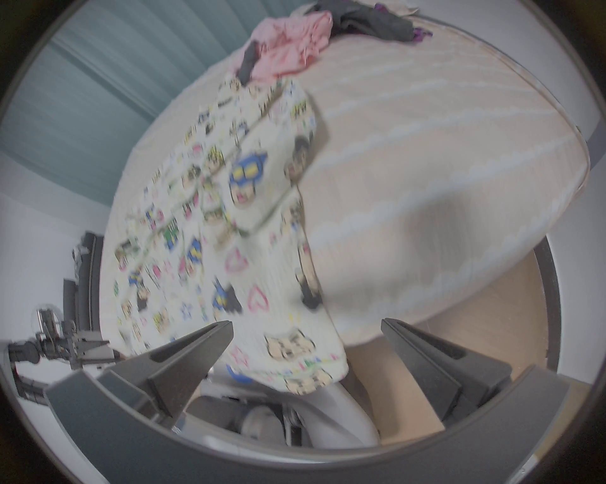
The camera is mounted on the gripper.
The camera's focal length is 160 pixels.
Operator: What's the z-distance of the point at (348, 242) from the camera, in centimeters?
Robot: 13.8
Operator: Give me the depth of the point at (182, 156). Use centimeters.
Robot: 28.9
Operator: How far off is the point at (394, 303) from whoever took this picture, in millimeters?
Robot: 117
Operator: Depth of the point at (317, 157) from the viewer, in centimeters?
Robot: 16.8
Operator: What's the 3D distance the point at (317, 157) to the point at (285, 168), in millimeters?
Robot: 46
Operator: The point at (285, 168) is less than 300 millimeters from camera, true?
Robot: yes
